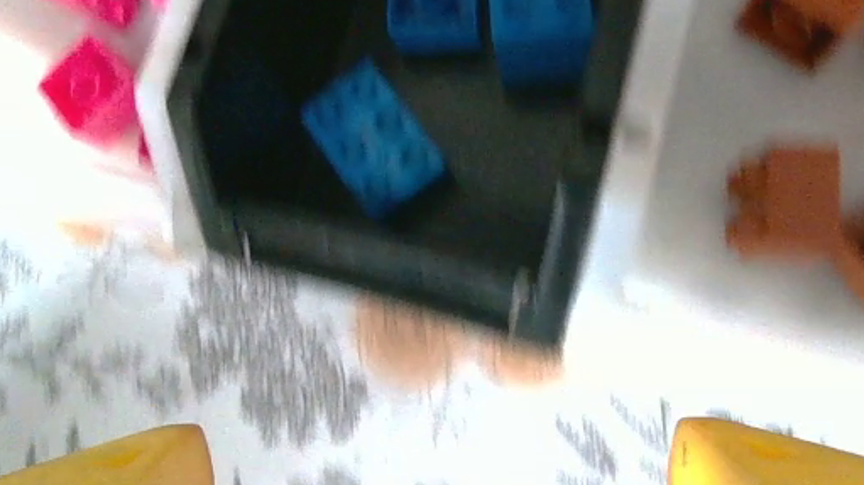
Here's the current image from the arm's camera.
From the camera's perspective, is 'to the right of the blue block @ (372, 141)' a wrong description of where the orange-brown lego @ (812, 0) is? no
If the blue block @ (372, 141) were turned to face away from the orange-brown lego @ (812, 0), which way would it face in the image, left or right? left
